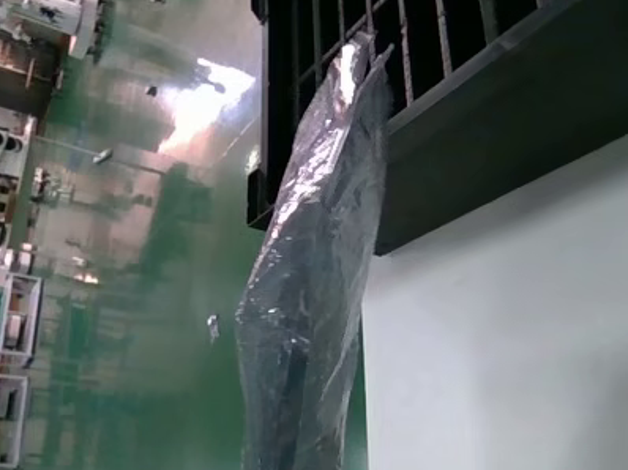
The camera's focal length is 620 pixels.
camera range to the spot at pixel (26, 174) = 438.3 cm.
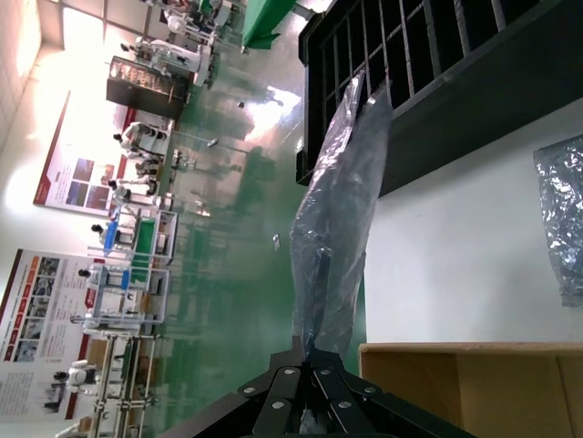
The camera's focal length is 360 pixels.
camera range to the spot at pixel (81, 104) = 719.6 cm.
